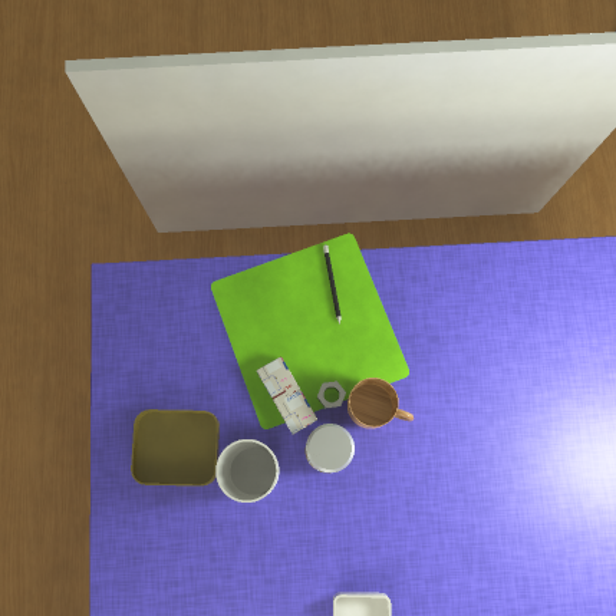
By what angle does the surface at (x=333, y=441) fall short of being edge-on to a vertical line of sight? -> 90 degrees
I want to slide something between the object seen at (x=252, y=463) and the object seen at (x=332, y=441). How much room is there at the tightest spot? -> 4 cm
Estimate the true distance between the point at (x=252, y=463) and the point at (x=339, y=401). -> 16 cm
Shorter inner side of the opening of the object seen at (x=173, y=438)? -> 11 cm
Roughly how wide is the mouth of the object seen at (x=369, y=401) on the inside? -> 7 cm
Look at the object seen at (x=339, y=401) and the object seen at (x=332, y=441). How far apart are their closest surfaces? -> 3 cm
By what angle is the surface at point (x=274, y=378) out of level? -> 0 degrees
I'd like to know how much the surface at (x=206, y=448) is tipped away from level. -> 0 degrees
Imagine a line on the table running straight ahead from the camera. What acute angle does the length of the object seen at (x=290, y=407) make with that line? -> 33 degrees
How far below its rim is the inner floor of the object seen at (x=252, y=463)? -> 13 cm
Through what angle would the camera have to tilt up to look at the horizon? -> 76 degrees
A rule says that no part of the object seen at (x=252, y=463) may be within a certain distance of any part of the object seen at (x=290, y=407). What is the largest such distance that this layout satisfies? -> 4 cm
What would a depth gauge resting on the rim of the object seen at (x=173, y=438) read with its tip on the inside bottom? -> 2 cm
